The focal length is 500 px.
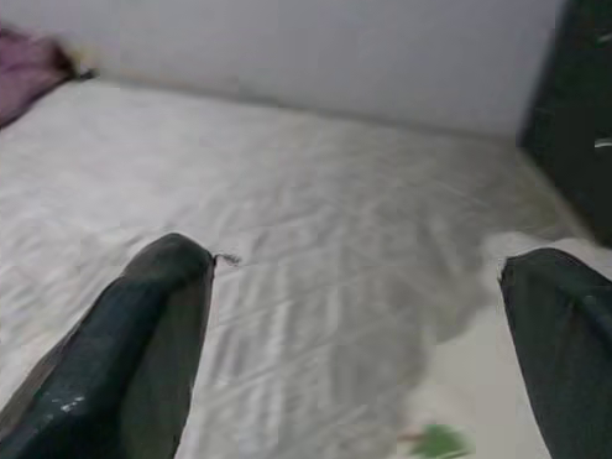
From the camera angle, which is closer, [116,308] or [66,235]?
[116,308]

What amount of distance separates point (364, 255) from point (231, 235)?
0.221 meters

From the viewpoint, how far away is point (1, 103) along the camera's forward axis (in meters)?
1.138

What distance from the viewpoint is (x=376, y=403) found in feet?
1.879

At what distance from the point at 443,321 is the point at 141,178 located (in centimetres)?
61.3

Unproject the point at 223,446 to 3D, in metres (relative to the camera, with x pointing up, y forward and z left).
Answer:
(-0.219, 0.503, 0.084)

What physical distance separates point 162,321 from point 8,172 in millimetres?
1022

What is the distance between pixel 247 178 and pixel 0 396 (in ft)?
1.960

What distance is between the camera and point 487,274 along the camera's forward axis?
63.4 cm

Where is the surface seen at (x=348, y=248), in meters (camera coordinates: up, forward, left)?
(-0.032, 0.842, -0.070)

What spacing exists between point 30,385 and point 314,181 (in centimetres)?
99.0

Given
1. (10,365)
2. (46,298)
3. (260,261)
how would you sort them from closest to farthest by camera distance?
(10,365)
(46,298)
(260,261)

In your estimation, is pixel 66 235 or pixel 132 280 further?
pixel 66 235

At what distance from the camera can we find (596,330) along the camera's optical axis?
0.069 m

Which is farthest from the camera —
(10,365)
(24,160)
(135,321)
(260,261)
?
(24,160)

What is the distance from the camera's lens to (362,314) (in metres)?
0.702

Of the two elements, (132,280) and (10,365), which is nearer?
(132,280)

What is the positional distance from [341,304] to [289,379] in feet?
0.526

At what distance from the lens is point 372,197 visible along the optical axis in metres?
1.010

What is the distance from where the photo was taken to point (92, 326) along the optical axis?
0.214 ft

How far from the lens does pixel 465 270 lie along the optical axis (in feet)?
2.721

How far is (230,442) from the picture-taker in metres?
0.508

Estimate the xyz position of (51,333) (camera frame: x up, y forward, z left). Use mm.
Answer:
(-126, 609, 308)
